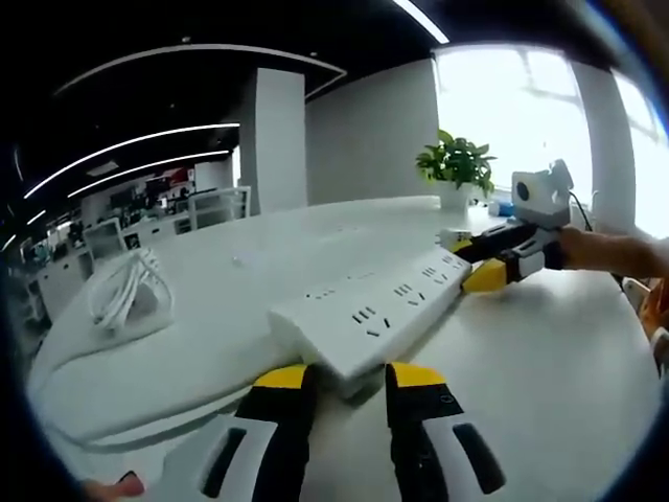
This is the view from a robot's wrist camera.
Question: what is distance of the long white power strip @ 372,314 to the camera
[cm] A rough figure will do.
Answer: Roughly 14cm.

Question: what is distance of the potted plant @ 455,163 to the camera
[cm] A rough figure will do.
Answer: Roughly 75cm.

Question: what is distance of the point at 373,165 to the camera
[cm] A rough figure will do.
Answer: Roughly 245cm.

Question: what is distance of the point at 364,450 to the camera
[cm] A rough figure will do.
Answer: Roughly 8cm.

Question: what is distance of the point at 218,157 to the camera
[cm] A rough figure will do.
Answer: Roughly 377cm.

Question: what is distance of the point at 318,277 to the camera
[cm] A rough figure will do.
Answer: Roughly 26cm.

